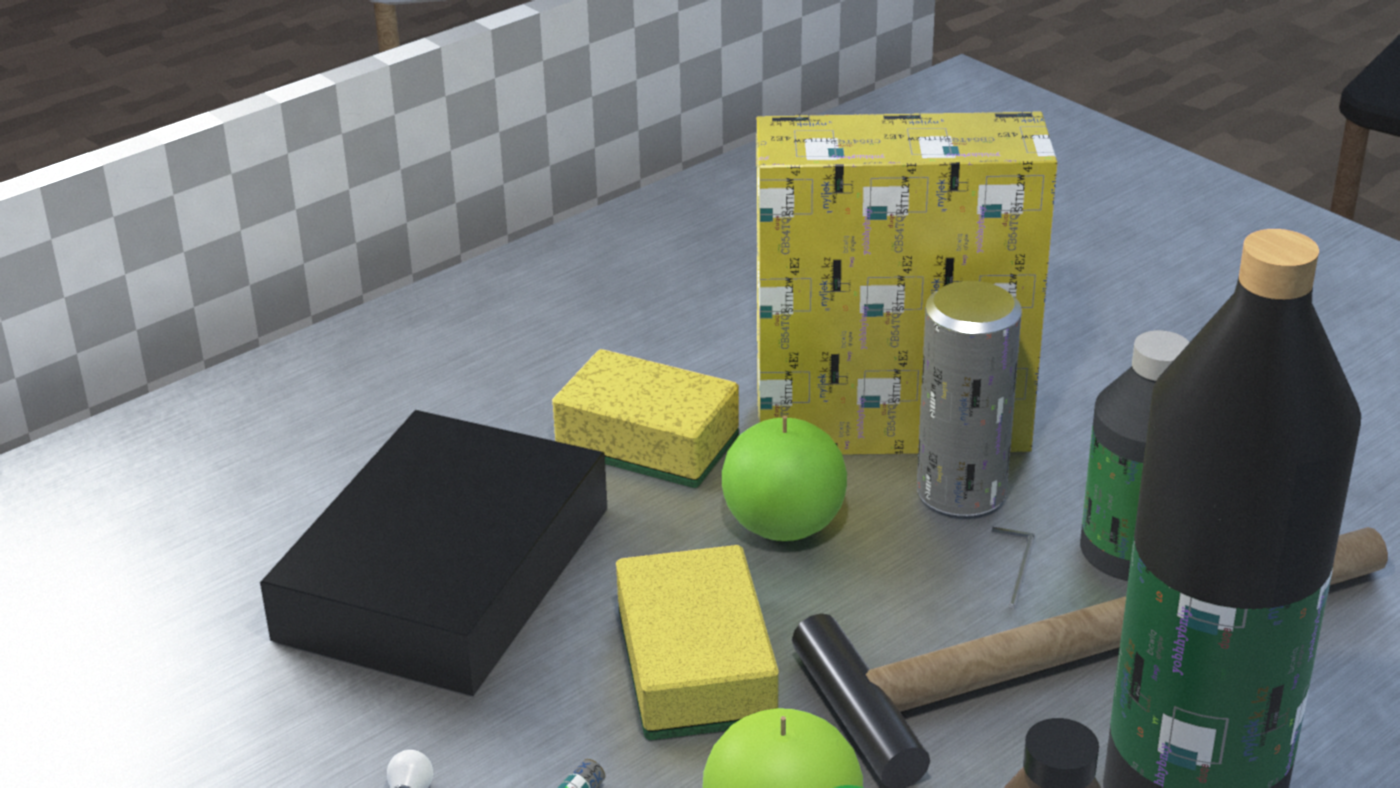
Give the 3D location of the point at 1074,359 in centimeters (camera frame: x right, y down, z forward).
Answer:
(24.4, -2.2, 134.5)

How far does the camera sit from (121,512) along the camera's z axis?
48.29 inches

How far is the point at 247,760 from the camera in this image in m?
1.052

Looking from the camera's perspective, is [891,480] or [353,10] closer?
[891,480]

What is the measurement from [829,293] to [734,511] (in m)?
0.138

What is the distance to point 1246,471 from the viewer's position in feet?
2.816

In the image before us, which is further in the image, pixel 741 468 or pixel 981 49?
pixel 981 49

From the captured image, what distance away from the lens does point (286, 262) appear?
4.648 ft

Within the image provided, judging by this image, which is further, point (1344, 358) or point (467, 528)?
point (1344, 358)

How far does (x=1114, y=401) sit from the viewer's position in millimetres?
1118

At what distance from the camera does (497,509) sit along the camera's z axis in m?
1.152

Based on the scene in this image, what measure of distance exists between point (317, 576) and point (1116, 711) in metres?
0.424

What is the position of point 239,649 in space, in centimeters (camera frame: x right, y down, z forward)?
(-25.0, 13.9, 112.3)

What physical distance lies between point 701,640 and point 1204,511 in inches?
11.63

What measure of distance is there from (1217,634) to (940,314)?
293mm

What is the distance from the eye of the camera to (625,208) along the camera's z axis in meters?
1.522

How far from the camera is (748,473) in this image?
3.800ft
